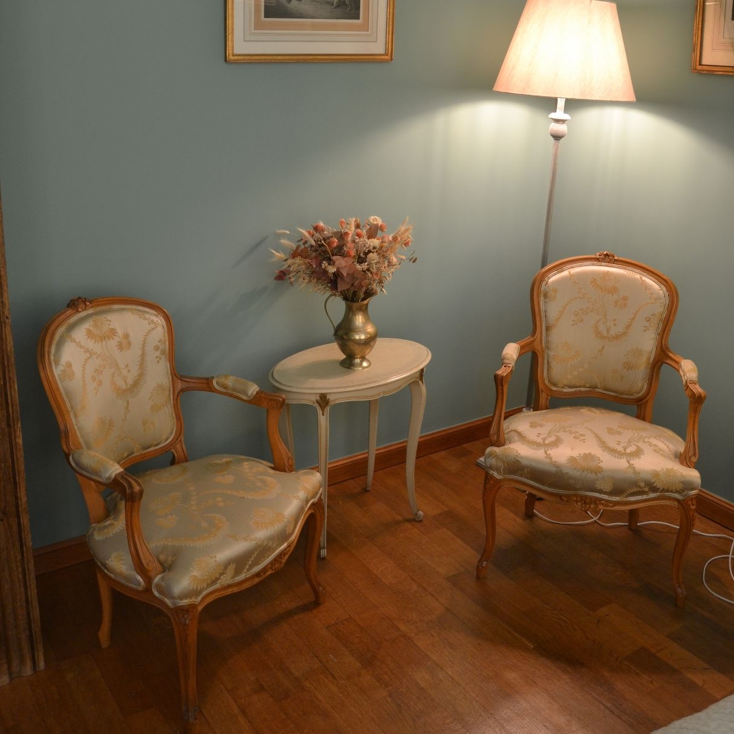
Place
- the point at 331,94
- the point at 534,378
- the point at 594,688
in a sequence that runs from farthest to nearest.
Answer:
1. the point at 534,378
2. the point at 331,94
3. the point at 594,688

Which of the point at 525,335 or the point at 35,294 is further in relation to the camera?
the point at 525,335

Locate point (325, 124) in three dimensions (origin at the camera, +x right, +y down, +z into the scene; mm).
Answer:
(-147, -859, 2945)

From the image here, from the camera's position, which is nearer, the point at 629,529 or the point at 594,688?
the point at 594,688

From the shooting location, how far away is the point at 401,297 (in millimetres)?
3369

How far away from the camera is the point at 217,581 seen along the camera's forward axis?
7.21 ft

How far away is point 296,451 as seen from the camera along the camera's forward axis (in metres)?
3.29

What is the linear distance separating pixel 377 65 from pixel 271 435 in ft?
4.62

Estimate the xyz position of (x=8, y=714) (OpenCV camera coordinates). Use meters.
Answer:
(-0.98, 0.94, 2.26)

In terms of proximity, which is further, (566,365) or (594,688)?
(566,365)

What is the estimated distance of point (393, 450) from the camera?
3561 millimetres

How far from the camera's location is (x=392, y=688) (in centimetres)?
238

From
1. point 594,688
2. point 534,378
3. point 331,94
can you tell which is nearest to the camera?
point 594,688

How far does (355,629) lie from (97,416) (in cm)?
104

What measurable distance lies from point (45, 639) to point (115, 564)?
548 millimetres

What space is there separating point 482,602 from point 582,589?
36 cm

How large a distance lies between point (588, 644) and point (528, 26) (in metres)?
2.12

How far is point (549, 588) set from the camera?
112 inches

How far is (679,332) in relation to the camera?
326 cm

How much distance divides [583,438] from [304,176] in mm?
1330

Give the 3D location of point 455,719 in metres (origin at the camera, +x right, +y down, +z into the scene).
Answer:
(0.24, 0.97, 2.29)

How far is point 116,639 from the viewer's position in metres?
2.55

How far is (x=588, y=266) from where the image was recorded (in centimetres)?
304
